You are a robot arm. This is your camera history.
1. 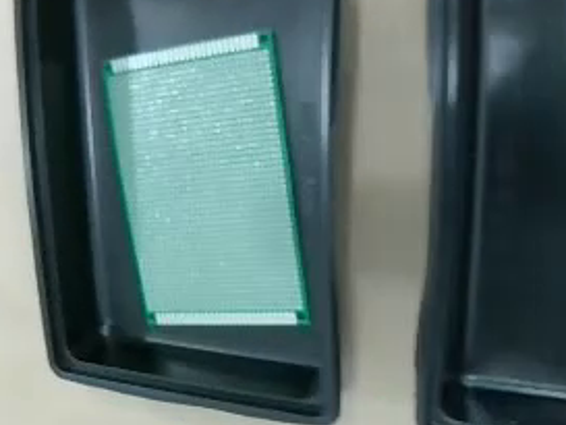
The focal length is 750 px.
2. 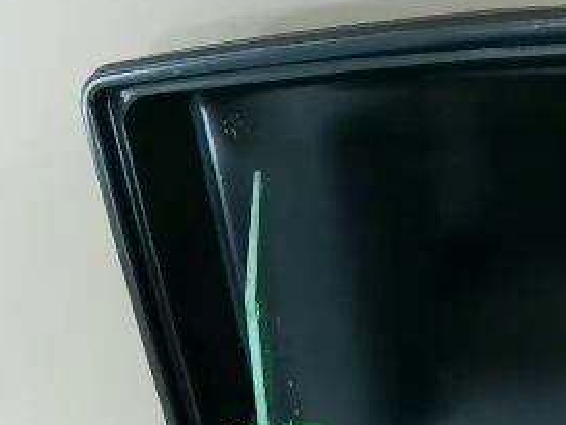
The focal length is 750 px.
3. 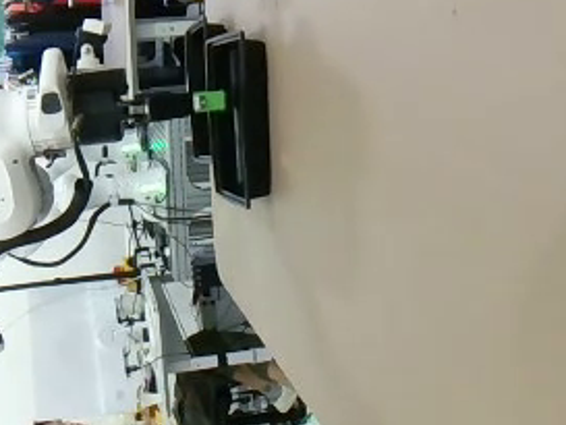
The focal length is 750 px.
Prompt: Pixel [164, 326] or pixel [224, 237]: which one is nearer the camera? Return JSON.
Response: {"value": "pixel [224, 237]"}

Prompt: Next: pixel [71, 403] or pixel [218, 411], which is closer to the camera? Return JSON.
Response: {"value": "pixel [71, 403]"}

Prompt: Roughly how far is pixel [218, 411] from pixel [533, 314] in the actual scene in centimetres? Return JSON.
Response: {"value_cm": 289.7}

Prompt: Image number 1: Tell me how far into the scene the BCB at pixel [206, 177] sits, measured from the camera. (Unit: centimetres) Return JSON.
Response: {"value_cm": 31.1}

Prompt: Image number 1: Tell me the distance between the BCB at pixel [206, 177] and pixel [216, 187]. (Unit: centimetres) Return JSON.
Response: {"value_cm": 0.6}

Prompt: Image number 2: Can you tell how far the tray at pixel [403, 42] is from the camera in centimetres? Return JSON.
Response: {"value_cm": 13.7}

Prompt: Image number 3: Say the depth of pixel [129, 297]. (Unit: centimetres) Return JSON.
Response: {"value_cm": 292.0}

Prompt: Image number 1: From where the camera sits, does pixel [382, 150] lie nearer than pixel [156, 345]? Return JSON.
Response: {"value": true}

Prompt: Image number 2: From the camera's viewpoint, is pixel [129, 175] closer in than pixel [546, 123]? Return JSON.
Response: {"value": false}

